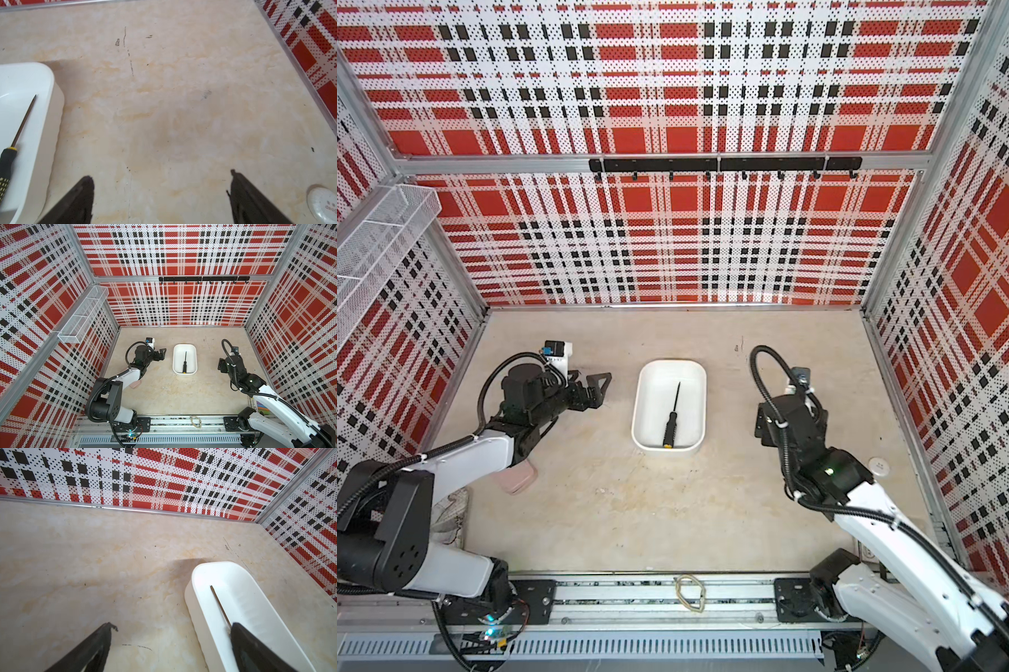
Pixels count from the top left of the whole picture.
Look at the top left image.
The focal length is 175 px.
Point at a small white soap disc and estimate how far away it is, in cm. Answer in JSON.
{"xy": [326, 203], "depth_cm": 24.4}
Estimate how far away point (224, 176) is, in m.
0.270
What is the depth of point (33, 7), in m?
0.519
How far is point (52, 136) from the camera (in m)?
0.276
